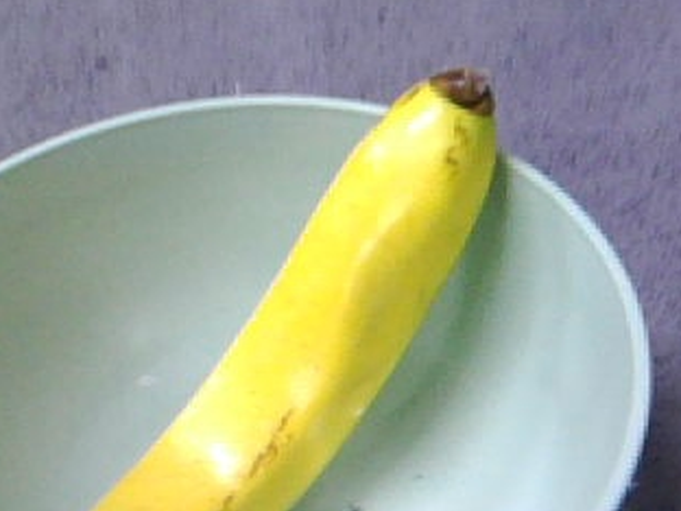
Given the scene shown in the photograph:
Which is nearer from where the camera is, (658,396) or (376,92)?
(658,396)

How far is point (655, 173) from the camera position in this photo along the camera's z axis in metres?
0.438

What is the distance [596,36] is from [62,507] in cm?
34.5

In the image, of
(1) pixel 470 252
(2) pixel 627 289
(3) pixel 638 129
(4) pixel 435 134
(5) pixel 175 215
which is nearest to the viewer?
(2) pixel 627 289

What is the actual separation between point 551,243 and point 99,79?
310mm

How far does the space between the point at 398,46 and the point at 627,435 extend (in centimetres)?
33.9

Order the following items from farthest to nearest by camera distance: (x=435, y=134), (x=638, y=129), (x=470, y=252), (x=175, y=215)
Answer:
(x=638, y=129) → (x=175, y=215) → (x=470, y=252) → (x=435, y=134)

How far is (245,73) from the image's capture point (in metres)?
0.519

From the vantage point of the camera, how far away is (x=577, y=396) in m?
0.267

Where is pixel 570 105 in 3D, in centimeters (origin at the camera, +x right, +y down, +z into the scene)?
(10.3, -6.7, 47.9)

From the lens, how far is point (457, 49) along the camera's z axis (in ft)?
1.710

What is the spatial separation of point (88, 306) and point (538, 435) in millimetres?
141

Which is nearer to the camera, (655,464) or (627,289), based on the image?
(627,289)

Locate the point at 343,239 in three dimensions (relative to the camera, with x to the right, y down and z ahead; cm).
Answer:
(0.1, -0.4, 28.4)

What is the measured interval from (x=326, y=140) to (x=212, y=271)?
57mm

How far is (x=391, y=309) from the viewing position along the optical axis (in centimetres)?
28.4

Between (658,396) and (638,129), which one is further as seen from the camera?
(638,129)

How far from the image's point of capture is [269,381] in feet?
0.936

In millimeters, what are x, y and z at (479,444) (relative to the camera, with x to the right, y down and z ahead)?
(40, 55, 307)

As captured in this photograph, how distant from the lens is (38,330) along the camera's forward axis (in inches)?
12.57

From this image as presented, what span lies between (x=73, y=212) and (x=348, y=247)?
9.0 centimetres

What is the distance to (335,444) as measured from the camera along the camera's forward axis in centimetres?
29.1

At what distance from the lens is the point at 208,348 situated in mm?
339
